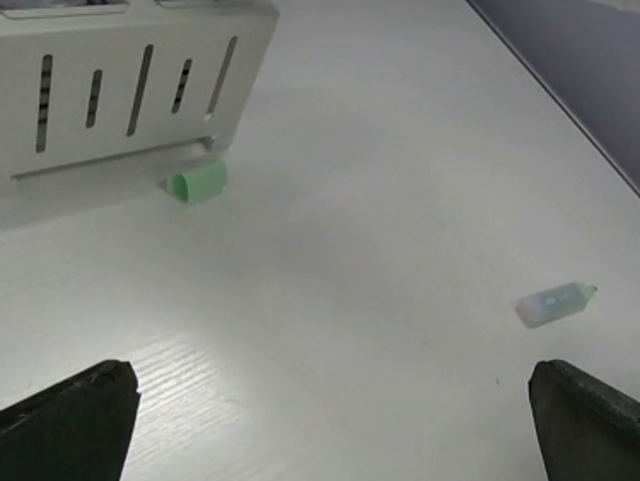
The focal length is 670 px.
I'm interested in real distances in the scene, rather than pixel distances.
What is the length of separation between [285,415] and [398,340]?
0.116m

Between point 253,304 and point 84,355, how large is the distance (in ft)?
0.390

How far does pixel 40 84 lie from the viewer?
393mm

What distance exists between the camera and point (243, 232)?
507 millimetres

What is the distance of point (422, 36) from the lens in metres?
0.774

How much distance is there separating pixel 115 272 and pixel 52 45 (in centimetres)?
14.4

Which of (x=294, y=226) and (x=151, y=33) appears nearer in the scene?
(x=151, y=33)

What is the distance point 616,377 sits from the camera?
0.567 metres

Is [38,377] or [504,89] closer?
[38,377]

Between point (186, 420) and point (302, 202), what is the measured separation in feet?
0.698

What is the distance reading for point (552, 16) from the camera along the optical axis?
0.847 meters

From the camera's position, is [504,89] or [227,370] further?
[504,89]

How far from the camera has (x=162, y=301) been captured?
1.466 feet

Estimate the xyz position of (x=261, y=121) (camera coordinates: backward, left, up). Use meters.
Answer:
(-0.586, 0.049, 0.100)

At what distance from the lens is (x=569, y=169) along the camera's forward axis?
2.408 ft

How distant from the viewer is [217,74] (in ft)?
1.552

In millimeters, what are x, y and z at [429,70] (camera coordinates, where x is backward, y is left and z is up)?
(-738, -119, 183)

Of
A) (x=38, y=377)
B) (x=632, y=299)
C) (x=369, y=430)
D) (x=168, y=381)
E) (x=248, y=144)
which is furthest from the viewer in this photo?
(x=632, y=299)

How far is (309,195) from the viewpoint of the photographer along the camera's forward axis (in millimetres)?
556

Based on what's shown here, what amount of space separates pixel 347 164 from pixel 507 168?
0.638 ft

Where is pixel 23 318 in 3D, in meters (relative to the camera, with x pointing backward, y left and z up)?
(-0.405, 0.177, -0.047)

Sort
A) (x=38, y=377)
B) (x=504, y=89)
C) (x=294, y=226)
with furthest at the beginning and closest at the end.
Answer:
(x=504, y=89)
(x=294, y=226)
(x=38, y=377)

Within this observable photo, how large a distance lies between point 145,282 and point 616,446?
387mm
